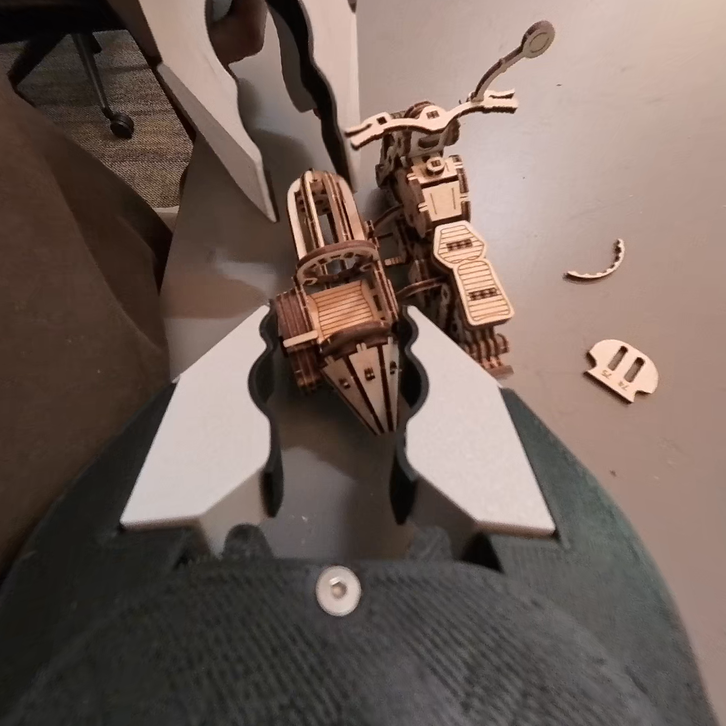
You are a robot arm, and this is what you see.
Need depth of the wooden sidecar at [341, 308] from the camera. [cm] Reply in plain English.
Relative to the camera, the wooden sidecar at [341, 308] sits at a depth of 14.0 centimetres.

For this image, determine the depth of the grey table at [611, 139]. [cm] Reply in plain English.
Measured from the camera, the grey table at [611, 139] is 20.0 centimetres away.

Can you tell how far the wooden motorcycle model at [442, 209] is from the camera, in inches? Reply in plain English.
The distance between the lens and the wooden motorcycle model at [442, 209] is 5.3 inches.

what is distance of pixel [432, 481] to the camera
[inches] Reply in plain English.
Looking through the camera, pixel [432, 481] is about 2.8 inches away.

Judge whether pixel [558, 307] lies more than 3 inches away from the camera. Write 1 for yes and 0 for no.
1

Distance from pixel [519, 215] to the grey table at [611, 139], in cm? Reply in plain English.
As the crow flies, the grey table at [611, 139] to pixel [519, 215] is 7.3 centimetres.

